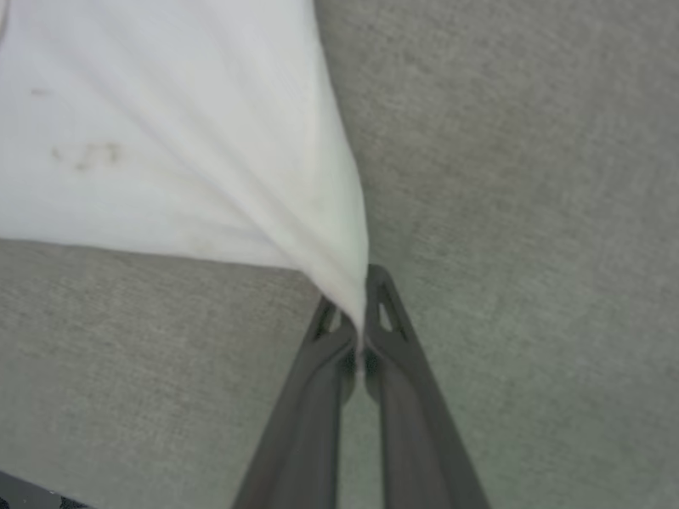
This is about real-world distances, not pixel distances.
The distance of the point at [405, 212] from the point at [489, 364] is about 5 centimeters.
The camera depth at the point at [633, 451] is 13 centimeters.
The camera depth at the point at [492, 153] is 12 centimeters.
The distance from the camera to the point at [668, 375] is 13 centimeters.
